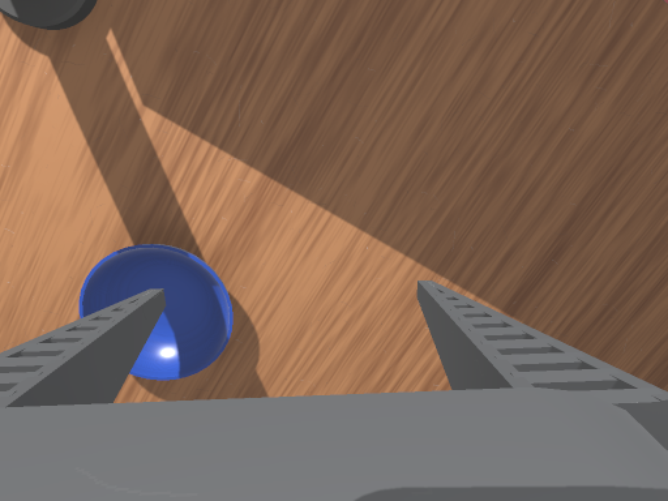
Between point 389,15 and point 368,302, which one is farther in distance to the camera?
point 368,302

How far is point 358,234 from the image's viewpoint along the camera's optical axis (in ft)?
1.412

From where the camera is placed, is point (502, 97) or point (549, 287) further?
point (549, 287)

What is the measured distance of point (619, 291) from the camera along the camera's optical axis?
0.466 metres

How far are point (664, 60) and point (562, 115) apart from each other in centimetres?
9.7

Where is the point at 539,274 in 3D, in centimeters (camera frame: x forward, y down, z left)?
(45.5, 2.5, -20.9)

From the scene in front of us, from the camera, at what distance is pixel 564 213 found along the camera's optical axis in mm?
436

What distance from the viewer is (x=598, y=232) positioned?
444 mm

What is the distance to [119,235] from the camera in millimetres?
417

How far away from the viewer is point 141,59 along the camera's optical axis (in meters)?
0.372

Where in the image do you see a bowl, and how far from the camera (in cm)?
[185, 315], 44.2 cm

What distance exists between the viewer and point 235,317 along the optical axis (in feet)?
1.477

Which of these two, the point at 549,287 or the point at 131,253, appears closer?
the point at 131,253

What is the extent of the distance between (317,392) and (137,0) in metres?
0.401

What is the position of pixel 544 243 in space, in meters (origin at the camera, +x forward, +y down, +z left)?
(0.444, -0.007, -0.210)

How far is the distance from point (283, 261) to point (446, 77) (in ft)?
0.734

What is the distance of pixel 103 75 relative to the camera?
1.228ft

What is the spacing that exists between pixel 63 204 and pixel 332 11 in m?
0.292
